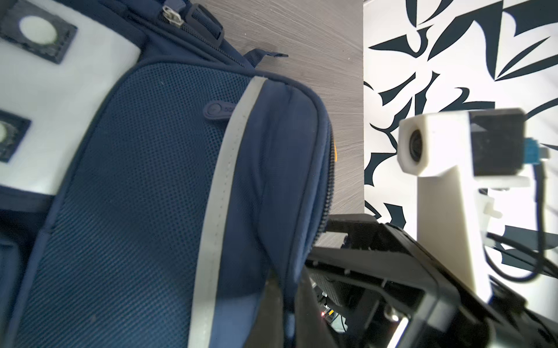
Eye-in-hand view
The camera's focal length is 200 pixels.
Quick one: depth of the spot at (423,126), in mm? 95 millimeters
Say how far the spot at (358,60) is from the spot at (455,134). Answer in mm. 590 millimeters
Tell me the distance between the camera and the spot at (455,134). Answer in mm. 91 millimeters
